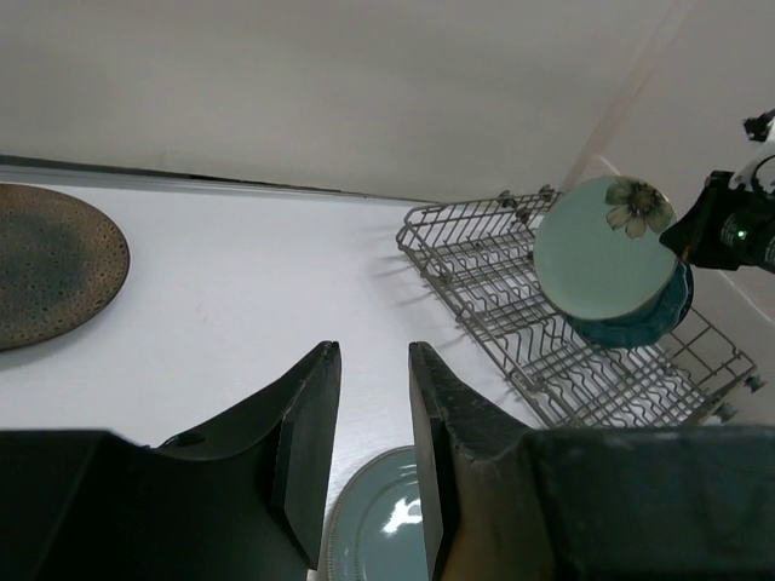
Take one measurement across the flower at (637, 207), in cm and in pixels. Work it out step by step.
Actual size ~ 6.3 cm
Opposite edges: (626, 231), (649, 185)
Size in pixels = sqrt((649 - 626)**2 + (231 - 185)**2) = 51 px
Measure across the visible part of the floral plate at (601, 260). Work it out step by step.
Actual size ~ 19.5 cm
Opposite edges: (601, 177), (609, 319)
Size in pixels = sqrt((609 - 601)**2 + (319 - 177)**2) = 142 px
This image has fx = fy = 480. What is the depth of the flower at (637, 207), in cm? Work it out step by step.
Depth = focal length * actual size / size in pixels = 480 * 6.3 / 51 = 59.3 cm
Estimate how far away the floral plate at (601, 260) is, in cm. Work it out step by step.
Depth = focal length * actual size / size in pixels = 480 * 19.5 / 142 = 65.9 cm
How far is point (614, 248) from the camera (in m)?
0.63
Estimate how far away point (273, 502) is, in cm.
6.9
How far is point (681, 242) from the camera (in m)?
0.54
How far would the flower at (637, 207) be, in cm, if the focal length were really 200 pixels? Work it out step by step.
Depth = focal length * actual size / size in pixels = 200 * 6.3 / 51 = 24.7 cm
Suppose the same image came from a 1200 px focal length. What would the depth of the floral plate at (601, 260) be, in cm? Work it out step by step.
Depth = focal length * actual size / size in pixels = 1200 * 19.5 / 142 = 164.8 cm
